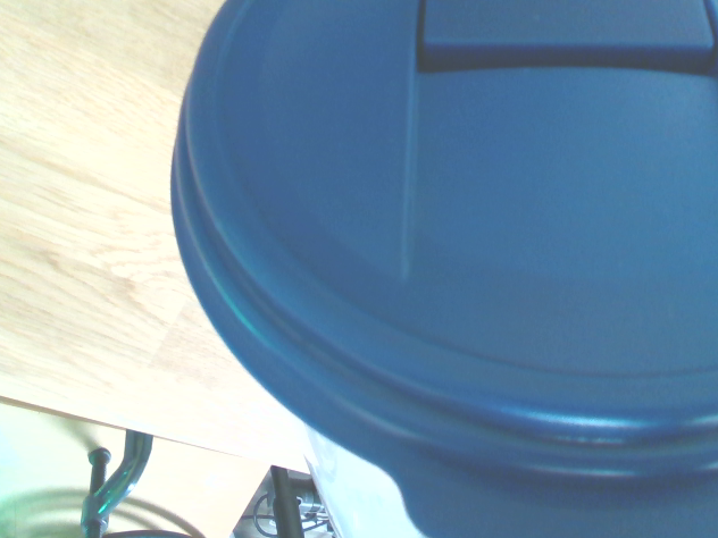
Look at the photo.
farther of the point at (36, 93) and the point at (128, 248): The point at (128, 248).
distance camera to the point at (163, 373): 41.1 cm.
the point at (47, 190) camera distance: 33.9 cm.
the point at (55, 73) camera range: 31.1 cm.
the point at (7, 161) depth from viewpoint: 32.7 cm.
